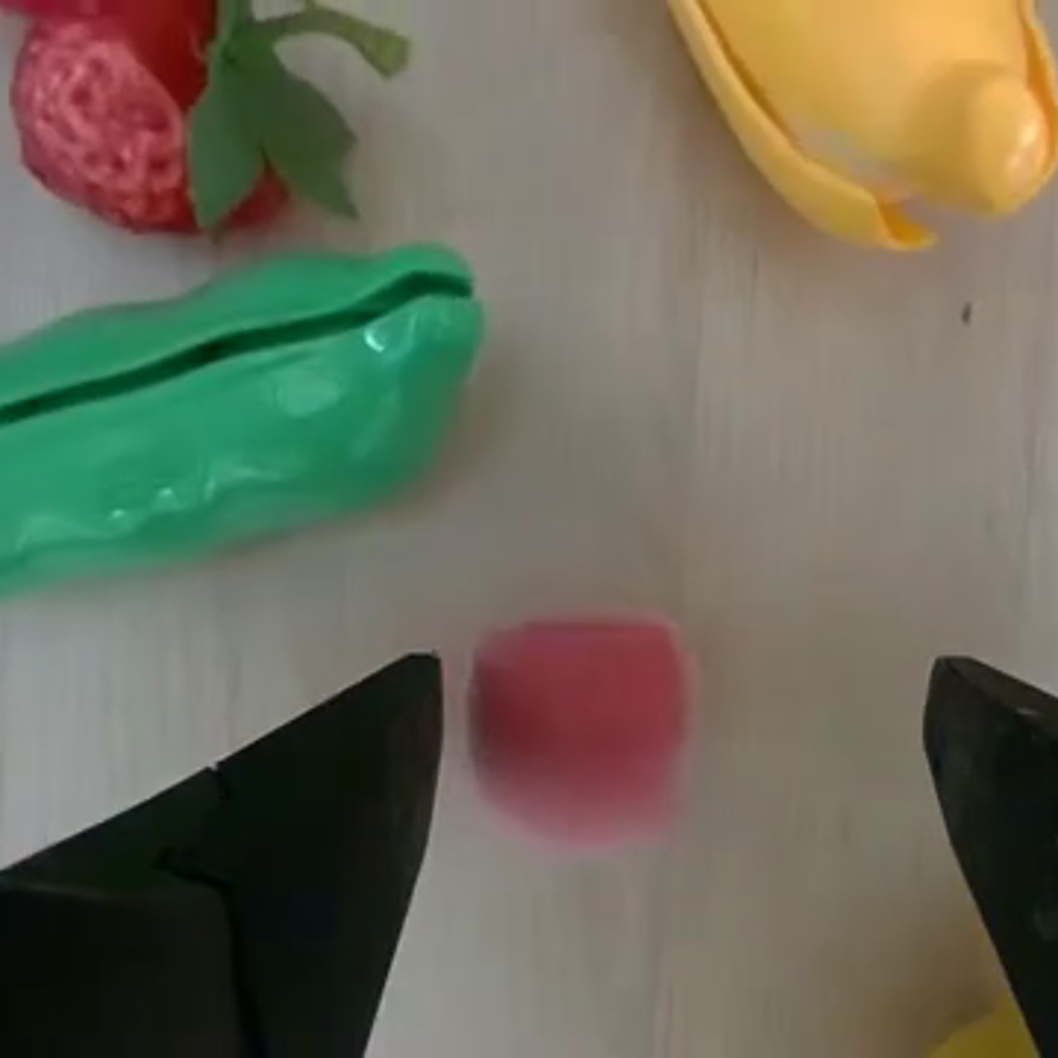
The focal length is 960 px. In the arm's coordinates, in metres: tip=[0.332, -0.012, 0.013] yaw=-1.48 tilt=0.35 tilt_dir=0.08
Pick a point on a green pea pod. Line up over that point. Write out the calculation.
Green pea pod: pixel (89, 436)
Where the gripper would land: (667, 699)
Error right in the picture ≈ -0.062 m
Error up in the picture ≈ 0.030 m
Picture right, in the arm's axes = (cos(yaw), sin(yaw)) = (cos(-1.48), sin(-1.48)) = (0.091, -0.996)
Picture up, in the arm's axes = (-sin(yaw), cos(yaw)) = (0.996, 0.091)
Move = error right × picture right + error up × picture up = -0.062 × (0.091, -0.996) + 0.030 × (0.996, 0.091) = (0.024, 0.064) m
Goal = tip + move = (0.332, -0.012) + (0.024, 0.064) = (0.356, 0.052) m
Distance to move = √(0.024² + 0.064²) = 0.068 m
Lined up before the move (within 0.02 m)? 0.068 ≥ 0.02, so no
